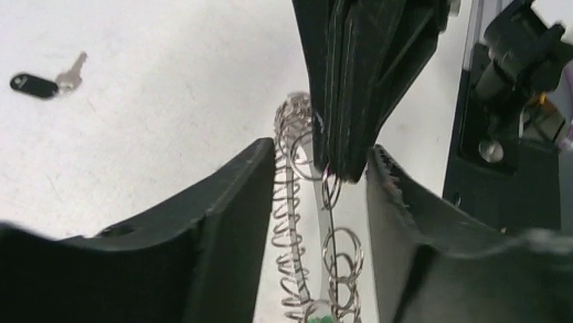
Input: hand right of the black-tagged key at [28, 84]?
Output: yes
Input: Is the silver key at [69, 80] farther than 30 centimeters from the gripper's fingertips by straight-line distance?
Output: yes
